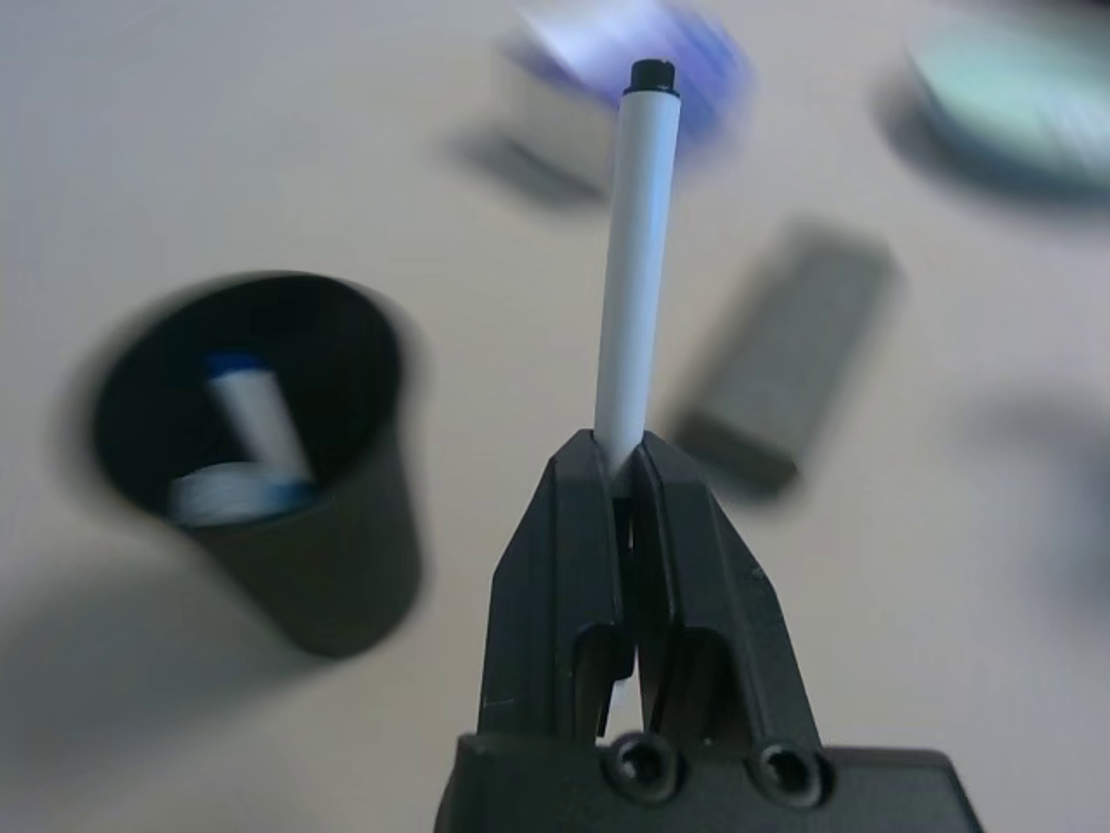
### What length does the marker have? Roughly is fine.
7 cm.

